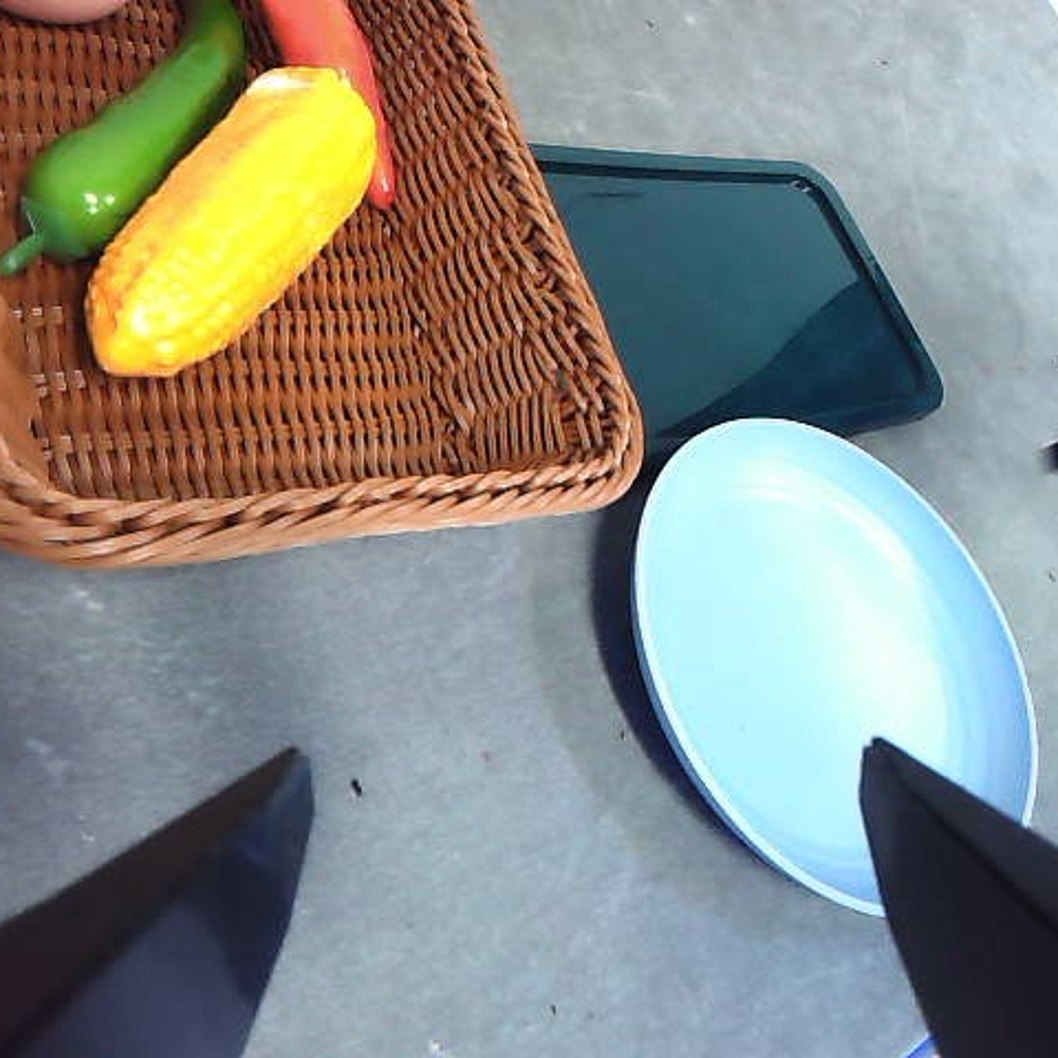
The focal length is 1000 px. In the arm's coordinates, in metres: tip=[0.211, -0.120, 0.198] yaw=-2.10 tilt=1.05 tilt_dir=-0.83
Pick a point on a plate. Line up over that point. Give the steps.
Plate: pixel (827, 638)
Where the gripper would land: (265, 1018)
Error right in the image: about 0.200 m
Error up in the image: about 0.156 m
Image right, in the arm's axes = (cos(yaw), sin(yaw)) = (cos(-2.10), sin(-2.10)) = (-0.505, -0.863)
Image up, in the arm's axes = (-sin(yaw), cos(yaw)) = (0.863, -0.505)
Move = error right * image right + error up * image up = 0.200 * (-0.505, -0.863) + 0.156 * (0.863, -0.505) = (0.034, -0.251) m
New position = tip + move = (0.211, -0.120) + (0.034, -0.251) = (0.245, -0.371) m
Length of the move = sqrt(0.034^2 + (-0.251)^2) = 0.253 m
Lined up before moving (within 0.02 m)? 0.253 >= 0.02, so no
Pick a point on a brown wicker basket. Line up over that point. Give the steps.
Brown wicker basket: pixel (309, 508)
Where the gripper would land: (265, 1018)
Error right in the image: about -0.025 m, after correcting for the viewing angle (in raw pixels, the point is right of the landing spot)
Error up in the image: about 0.104 m
Image right, in the arm's axes = (cos(yaw), sin(yaw)) = (cos(-2.10), sin(-2.10)) = (-0.505, -0.863)
Image up, in the arm's axes = (-sin(yaw), cos(yaw)) = (0.863, -0.505)
Move = error right * image right + error up * image up = -0.025 * (-0.505, -0.863) + 0.104 * (0.863, -0.505) = (0.102, -0.031) m
New position = tip + move = (0.211, -0.120) + (0.102, -0.031) = (0.313, -0.151) m
Length of the move = sqrt(0.102^2 + (-0.031)^2) = 0.107 m
Lined up before moving (within 0.02 m)? 0.107 >= 0.02, so no
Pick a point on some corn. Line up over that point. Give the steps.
Corn: pixel (232, 217)
Where the gripper would land: (265, 1018)
Error right in the image: about -0.062 m
Error up in the image: about 0.197 m
Image right, in the arm's axes = (cos(yaw), sin(yaw)) = (cos(-2.10), sin(-2.10)) = (-0.505, -0.863)
Image up, in the arm's axes = (-sin(yaw), cos(yaw)) = (0.863, -0.505)
Move = error right * image right + error up * image up = -0.062 * (-0.505, -0.863) + 0.197 * (0.863, -0.505) = (0.201, -0.046) m
New position = tip + move = (0.211, -0.120) + (0.201, -0.046) = (0.412, -0.166) m
Length of the move = sqrt(0.201^2 + (-0.046)^2) = 0.206 m
Lined up before moving (within 0.02 m)? 0.206 >= 0.02, so no
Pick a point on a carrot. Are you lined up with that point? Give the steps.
Carrot: pixel (322, 34)
Where the gripper would land: (265, 1018)
Error right in the image: about -0.052 m, after correcting for the viewing angle (in raw pixels, the point is right of the landing spot)
Error up in the image: about 0.308 m
Image right, in the arm's axes = (cos(yaw), sin(yaw)) = (cos(-2.10), sin(-2.10)) = (-0.505, -0.863)
Image up, in the arm's axes = (-sin(yaw), cos(yaw)) = (0.863, -0.505)
Move = error right * image right + error up * image up = -0.052 * (-0.505, -0.863) + 0.308 * (0.863, -0.505) = (0.292, -0.111) m
New position = tip + move = (0.211, -0.120) + (0.292, -0.111) = (0.503, -0.231) m
Length of the move = sqrt(0.292^2 + (-0.111)^2) = 0.312 m
Lined up (within 0.02 m)? 0.312 >= 0.02, so no
